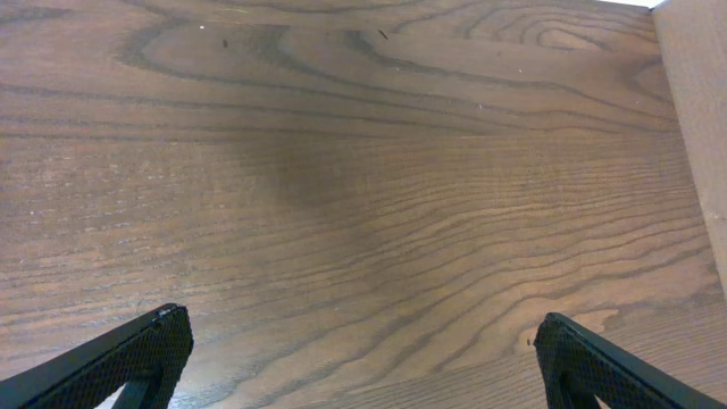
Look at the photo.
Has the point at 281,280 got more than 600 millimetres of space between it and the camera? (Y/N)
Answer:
N
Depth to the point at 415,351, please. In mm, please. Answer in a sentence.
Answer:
Looking through the camera, the point at 415,351 is about 282 millimetres away.
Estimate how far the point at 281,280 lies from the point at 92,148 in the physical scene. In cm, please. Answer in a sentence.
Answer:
The actual distance between the point at 92,148 and the point at 281,280 is close to 15.3 centimetres.
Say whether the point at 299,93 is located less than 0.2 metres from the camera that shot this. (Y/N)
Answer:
N
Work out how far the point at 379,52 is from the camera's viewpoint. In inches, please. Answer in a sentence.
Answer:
Relative to the camera, the point at 379,52 sits at a depth of 12.6 inches.
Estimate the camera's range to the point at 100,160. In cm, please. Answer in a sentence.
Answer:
The estimated depth of the point at 100,160 from the camera is 24.2 centimetres.
